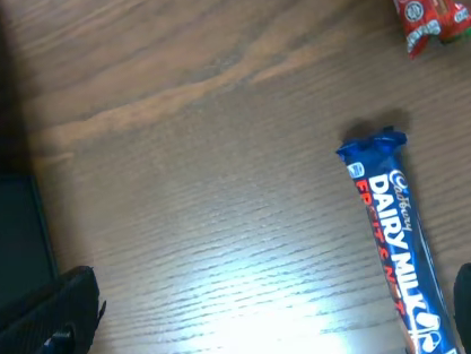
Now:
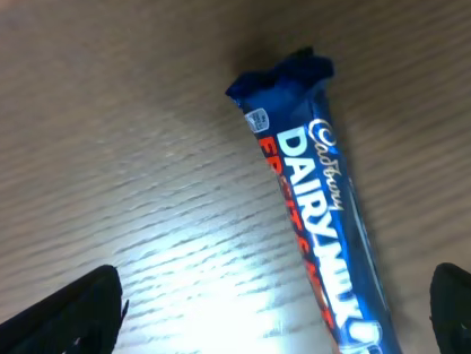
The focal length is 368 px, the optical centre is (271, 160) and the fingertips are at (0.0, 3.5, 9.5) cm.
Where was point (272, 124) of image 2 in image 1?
[365, 172]
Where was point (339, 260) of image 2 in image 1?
[409, 265]
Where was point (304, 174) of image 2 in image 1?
[386, 205]
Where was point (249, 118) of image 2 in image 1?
[350, 168]
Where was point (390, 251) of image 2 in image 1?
[448, 268]
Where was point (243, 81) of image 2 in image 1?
[347, 145]
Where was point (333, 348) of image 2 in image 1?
[404, 333]
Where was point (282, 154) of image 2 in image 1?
[372, 191]
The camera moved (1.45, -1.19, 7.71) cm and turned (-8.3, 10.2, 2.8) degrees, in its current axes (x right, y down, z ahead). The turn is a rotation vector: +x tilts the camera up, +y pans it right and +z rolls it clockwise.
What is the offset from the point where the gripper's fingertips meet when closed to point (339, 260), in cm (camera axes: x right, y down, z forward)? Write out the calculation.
In image 1: (409, 265)
Lens distortion: small
With the camera's turn undone = (409, 265) rotated by (8.3, -10.2, -2.8) degrees = (339, 201)
Parallax in y = 201 - 260 = -59 px
Pixels from centre = 201 - 160 = 41 px
Depth = (focal length × move down - pixels from centre × move ahead) / parallax = (368 × (-1.19) - 41 × 7.71) / (-59) = (-437.92 - 316.11) / (-59) = -754.03 / (-59) = 12.8 cm
Right of the camera = (x - centre x) × depth / focal length = (339 - 271) × 12.8 / 368 = 2.4 cm
Down from the camera = (y - centre y) × depth / focal length = (260 - 160) × 12.8 / 368 = 3.5 cm
From the fingertips = (right, down, depth) - fingertips = (2.4, 3.5, 12.8) - (0.0, 3.5, 9.5) = (2.4, 0.0, 3.3) cm
Between the fingers? no
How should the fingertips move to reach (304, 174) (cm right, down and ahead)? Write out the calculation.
In image 1: (386, 205)
Lens distortion: small
With the camera's turn undone = (386, 205) rotated by (8.3, -10.2, -2.8) degrees = (317, 147)
Parallax in y = 147 - 174 = -27 px
Pixels from centre = 147 - 160 = -13 px
Depth = (focal length × move down - pixels from centre × move ahead) / parallax = (368 × (-1.19) - (-13) × 7.71) / (-27) = (-437.92 - (-100.23)) / (-27) = -337.69 / (-27) = 12.5 cm
Right of the camera = (x - centre x) × depth / focal length = (304 - 271) × 12.5 / 368 = 1.1 cm
Down from the camera = (y - centre y) × depth / focal length = (174 - 160) × 12.5 / 368 = 0.5 cm
From the fingertips = (right, down, depth) - fingertips = (1.1, 0.5, 12.5) - (0.0, 3.5, 9.5) = (1.1, -3.0, 3.0) cm
Between the fingers? no
